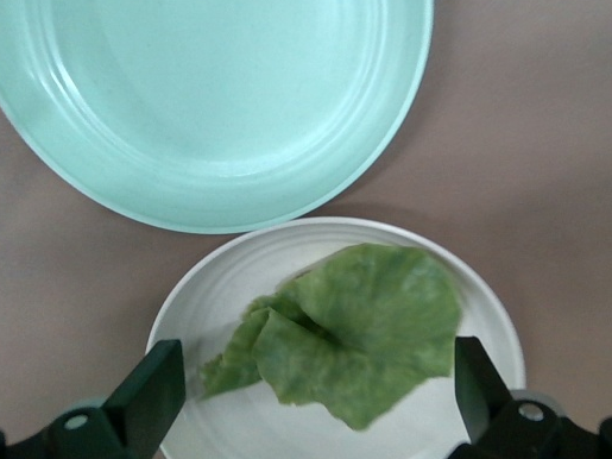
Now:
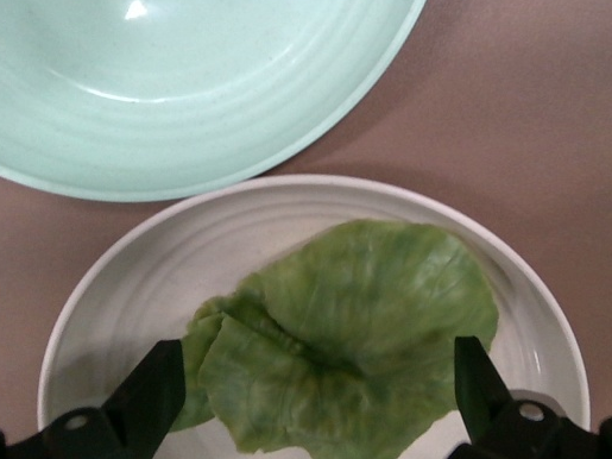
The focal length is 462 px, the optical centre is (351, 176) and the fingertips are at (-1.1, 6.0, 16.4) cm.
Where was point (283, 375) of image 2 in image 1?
[311, 351]
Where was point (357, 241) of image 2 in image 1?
[363, 259]
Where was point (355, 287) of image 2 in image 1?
[361, 290]
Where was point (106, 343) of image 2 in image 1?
[186, 329]
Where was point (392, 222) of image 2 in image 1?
[387, 246]
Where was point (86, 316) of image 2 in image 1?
[175, 311]
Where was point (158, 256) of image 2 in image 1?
[224, 268]
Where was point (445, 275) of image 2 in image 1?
[423, 282]
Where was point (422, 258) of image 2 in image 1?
[408, 271]
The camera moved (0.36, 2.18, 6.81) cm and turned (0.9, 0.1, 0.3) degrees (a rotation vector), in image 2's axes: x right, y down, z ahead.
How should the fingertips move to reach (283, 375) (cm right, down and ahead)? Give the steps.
In image 1: (311, 351)
Lens distortion: small
Corrected for the turn = (311, 351) rotated by (-0.9, -0.1, -0.3) degrees = (311, 360)
Shift in x = 311 - 283 = 28 px
Pixels from centre = 311 - 351 = -40 px
Depth = (focal length * move right - pixels from centre * move ahead) / shift = (462 * 0.36 - (-40) * 6.81) / 28 = (166.32 - (-272.4)) / 28 = 438.72 / 28 = 15.7 cm
Right of the camera = (x - centre x) * depth / focal length = (283 - 351) * 15.7 / 462 = -2.3 cm
Down from the camera = (y - centre y) * depth / focal length = (375 - 176) * 15.7 / 462 = 6.8 cm
From the fingertips = (right, down, depth) - fingertips = (-2.3, 6.8, 15.7) - (-1.1, 6.0, 16.4) = (-1.2, 0.8, -0.7) cm
If I closed now, would that point be between the fingertips? yes
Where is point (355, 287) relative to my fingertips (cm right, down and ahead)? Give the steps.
In image 1: (361, 290)
Lens distortion: small, but the shift is too small to rely on once the turn is undone
Estimated depth: about 15.0 cm
Right of the camera = (x - centre x) * depth / focal length = (355 - 351) * 15.0 / 462 = 0.1 cm
Down from the camera = (y - centre y) * depth / focal length = (287 - 176) * 15.0 / 462 = 3.6 cm
From the fingertips = (right, down, depth) - fingertips = (0.1, 3.6, 15.0) - (-1.1, 6.0, 16.4) = (1.2, -2.4, -1.4) cm
If I closed now, would that point be between the fingertips? no
